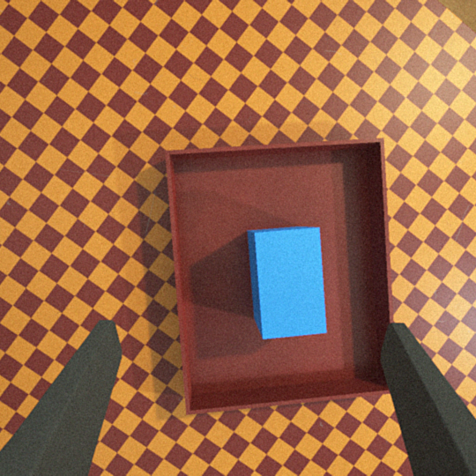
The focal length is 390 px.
1. Fingertips: closer than 80 mm to the block at (287, 281)? Yes or no?
no
2. Operator question: is the tray at (222, 274) on the right of the gripper? Yes or no?
no
3. Please estimate how far the surface at (317, 40) lies ahead of the gripper tips along its pointing axis.
239 mm
4. What direction, left or right, puts the gripper in line with the surface at (317, 40)?
right
5. how much do we shift the wrist sideways to center the fingers on the surface at (227, 20)
19 mm left
6. How far must the jaws travel forward to reach the level of the tray at (222, 274)?
140 mm
